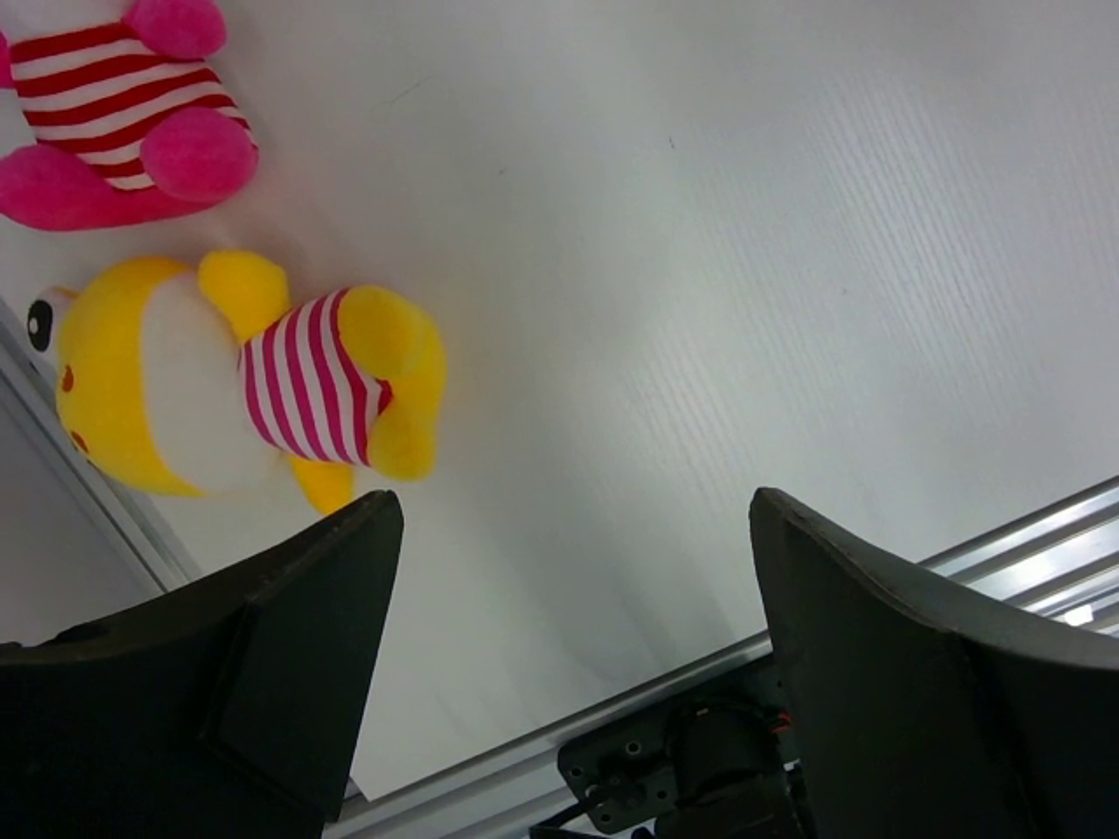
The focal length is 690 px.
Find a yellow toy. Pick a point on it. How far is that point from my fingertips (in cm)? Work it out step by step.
Where the fingertips would meet: at (572, 508), depth ≈ 14.9 cm
Yellow toy: at (196, 383), depth ≈ 29.8 cm
Ahead = object depth - fingertip depth = 29.8 - 14.9 = 14.9 cm
Right of the fingertips ≈ -16.4 cm
Down from the fingertips ≈ -3.5 cm
Straight-line distance = √(ahead² + right² + down²) = √(14.9² + (-16.4)² + (-3.5)²) = 22.4 cm
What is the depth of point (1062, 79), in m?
0.326
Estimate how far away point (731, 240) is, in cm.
34.9
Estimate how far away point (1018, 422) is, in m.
0.372
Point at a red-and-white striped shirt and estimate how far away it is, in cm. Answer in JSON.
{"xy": [95, 88], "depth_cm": 27.3}
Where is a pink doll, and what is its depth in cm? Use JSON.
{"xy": [145, 140], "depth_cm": 26.9}
